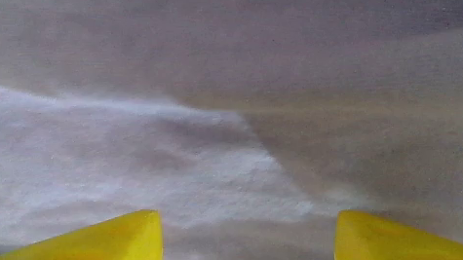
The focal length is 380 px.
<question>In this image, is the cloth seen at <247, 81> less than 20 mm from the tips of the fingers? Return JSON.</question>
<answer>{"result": false}</answer>
